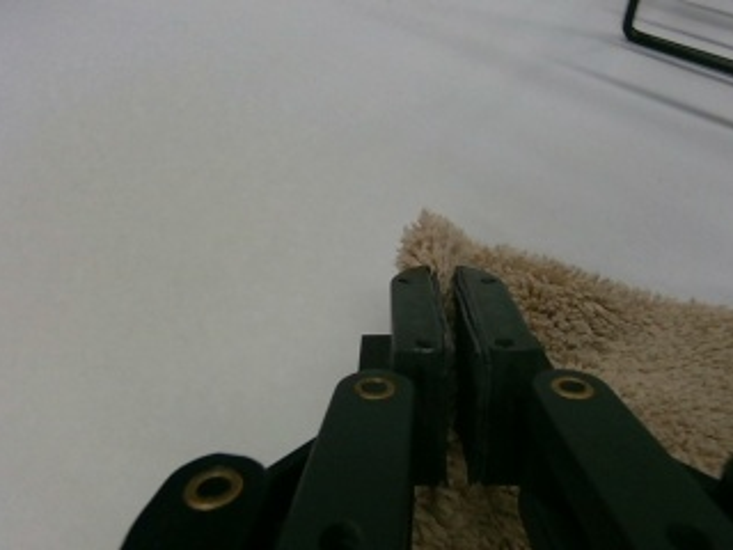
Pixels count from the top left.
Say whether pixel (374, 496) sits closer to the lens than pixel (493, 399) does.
Yes.
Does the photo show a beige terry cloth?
Yes.
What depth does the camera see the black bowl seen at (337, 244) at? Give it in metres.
No black bowl in view.
